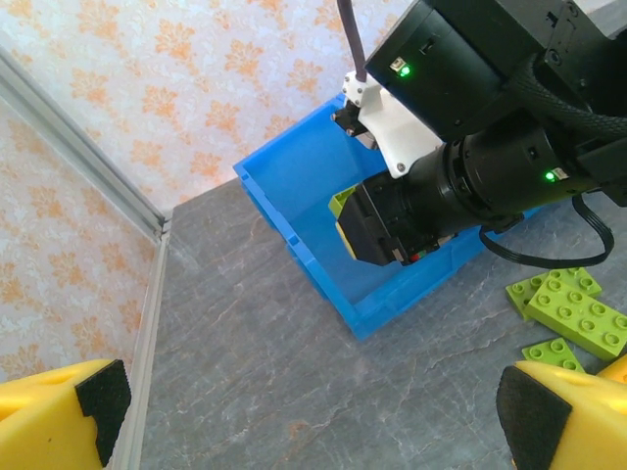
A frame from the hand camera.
Compared with the right side of the image, does the left side show more or less of the olive-green lego near (586, 322)? Return JSON. Answer: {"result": "less"}
Is it true that the olive-green lego near (586, 322) is anywhere but the left half of the image? Return JSON. Answer: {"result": "yes"}
